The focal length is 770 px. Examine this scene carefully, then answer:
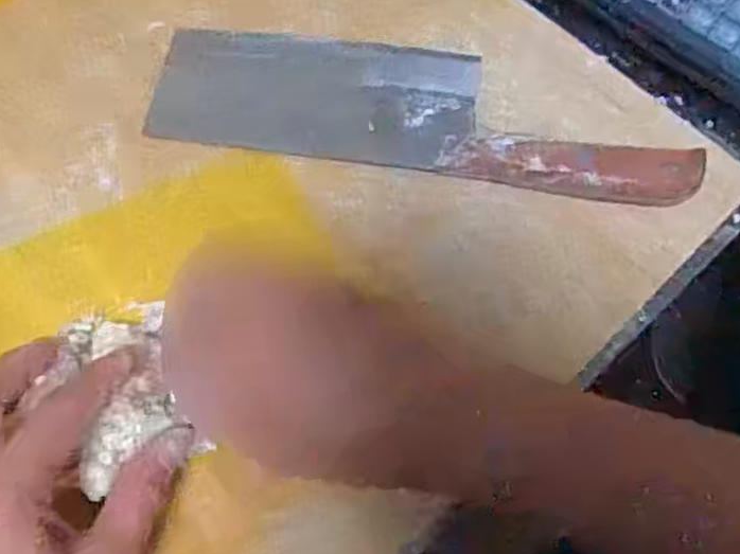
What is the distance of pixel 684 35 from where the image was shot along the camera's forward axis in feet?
1.486

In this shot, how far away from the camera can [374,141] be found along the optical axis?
0.423m

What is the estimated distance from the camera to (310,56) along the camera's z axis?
449mm

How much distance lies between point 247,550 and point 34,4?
0.338m

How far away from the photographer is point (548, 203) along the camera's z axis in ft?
1.337

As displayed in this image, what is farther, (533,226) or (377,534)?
(533,226)

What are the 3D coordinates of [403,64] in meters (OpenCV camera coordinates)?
(0.020, -0.124, 0.447)

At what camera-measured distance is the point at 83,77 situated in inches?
17.32

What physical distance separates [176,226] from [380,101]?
13.3cm

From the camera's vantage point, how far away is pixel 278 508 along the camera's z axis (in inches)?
13.77

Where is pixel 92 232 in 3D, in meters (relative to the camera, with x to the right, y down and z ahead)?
(-0.147, -0.024, 0.405)

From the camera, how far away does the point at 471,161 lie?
1.340ft

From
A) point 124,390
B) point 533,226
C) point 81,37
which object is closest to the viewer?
point 124,390

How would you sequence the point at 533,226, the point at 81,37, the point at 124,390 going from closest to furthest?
the point at 124,390 → the point at 533,226 → the point at 81,37

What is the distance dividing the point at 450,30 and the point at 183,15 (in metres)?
0.160

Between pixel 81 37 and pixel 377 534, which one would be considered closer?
pixel 377 534

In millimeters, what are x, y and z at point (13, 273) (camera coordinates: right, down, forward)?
(-182, -2, 391)

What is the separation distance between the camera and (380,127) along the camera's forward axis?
425mm

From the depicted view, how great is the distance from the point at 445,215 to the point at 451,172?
0.026 m

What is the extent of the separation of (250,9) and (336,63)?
0.218ft

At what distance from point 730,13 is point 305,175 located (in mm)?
263

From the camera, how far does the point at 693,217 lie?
1.367 ft

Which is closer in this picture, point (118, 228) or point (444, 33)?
point (118, 228)
